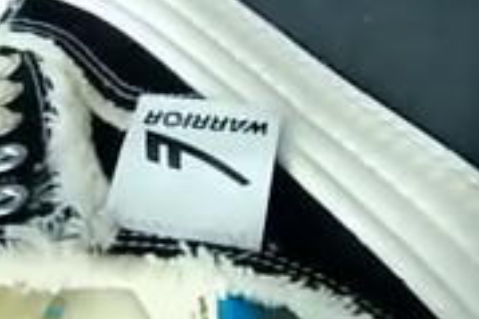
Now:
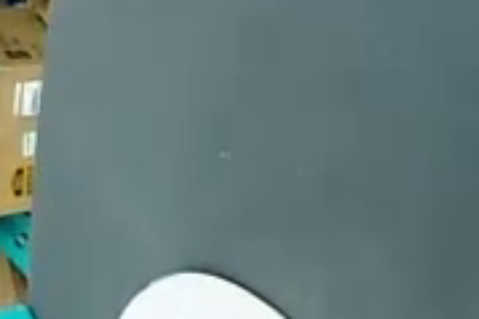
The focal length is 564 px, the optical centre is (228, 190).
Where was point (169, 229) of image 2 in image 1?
out of view
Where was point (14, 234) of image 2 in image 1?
hidden
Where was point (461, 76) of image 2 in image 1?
out of view
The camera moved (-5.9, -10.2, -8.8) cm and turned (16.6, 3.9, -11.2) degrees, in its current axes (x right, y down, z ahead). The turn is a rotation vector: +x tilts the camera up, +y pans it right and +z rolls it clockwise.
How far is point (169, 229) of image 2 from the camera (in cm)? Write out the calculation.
In image 1: out of view, so can't triangulate
Depth ≈ 36.5 cm
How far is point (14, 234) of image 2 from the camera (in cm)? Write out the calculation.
In image 1: hidden, so can't triangulate
Depth ≈ 185.6 cm
